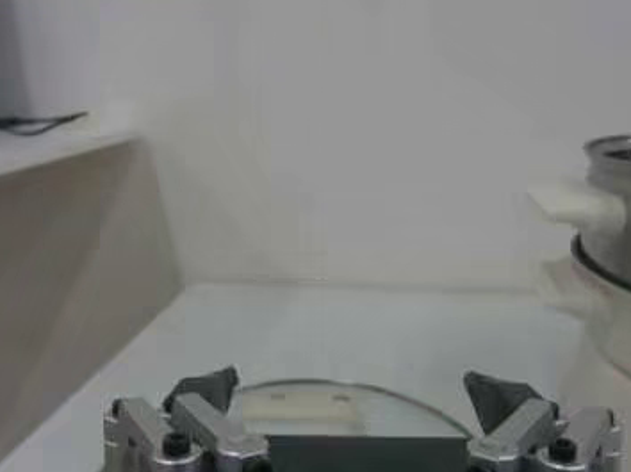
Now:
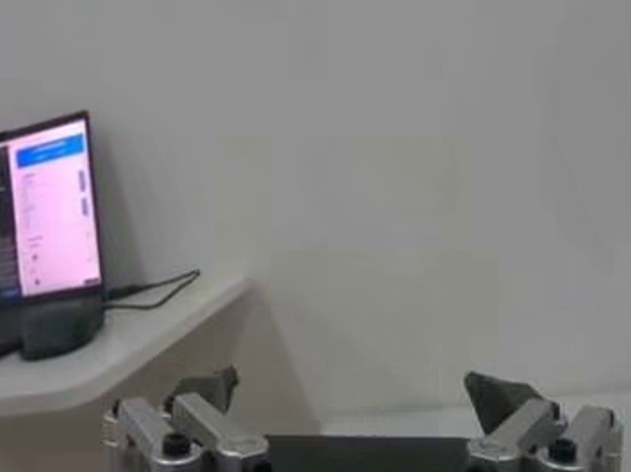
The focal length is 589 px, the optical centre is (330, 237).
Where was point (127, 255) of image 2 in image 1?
[13, 85]
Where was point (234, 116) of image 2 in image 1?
out of view
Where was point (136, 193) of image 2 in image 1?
[30, 20]
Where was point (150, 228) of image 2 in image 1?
[41, 61]
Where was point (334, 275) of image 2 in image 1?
[220, 141]
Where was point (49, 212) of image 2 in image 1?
out of view
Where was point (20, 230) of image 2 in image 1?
out of view
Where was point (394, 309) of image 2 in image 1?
[272, 183]
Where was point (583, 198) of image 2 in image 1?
[461, 108]
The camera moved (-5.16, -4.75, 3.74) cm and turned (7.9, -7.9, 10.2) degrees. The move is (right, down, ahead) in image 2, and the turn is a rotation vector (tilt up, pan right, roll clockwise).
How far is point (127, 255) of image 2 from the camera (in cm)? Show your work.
Match in image 1: (13, 85)
Lens distortion: small
With the camera's turn undone = (13, 85) rotated by (-7.9, 7.9, -10.2) degrees = (103, 222)
Shift in y = 222 - 255 = -33 px
Pixels from centre = 222 - 237 = -15 px
Depth = (focal length * move down - pixels from centre * move ahead) / shift = (589 * (-4.75) - (-15) * 3.74) / (-33) = (-2797.75 - (-56.1)) / (-33) = -2741.65 / (-33) = 83.1 cm
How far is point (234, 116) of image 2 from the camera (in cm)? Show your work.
Match in image 1: out of view, so can't triangulate
Estimated depth ~ 74.4 cm
